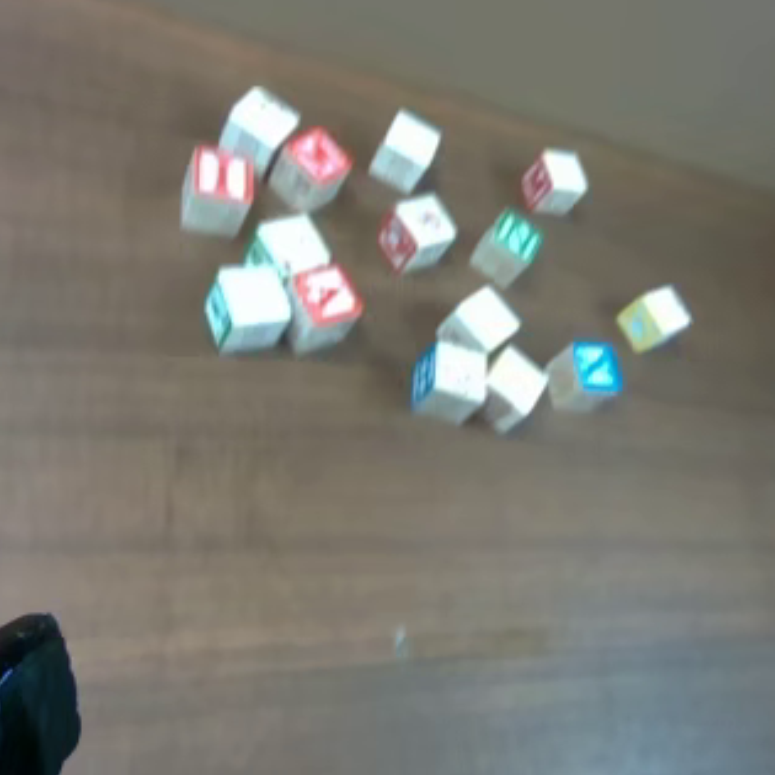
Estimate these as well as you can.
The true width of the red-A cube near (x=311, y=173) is 0.05 m.
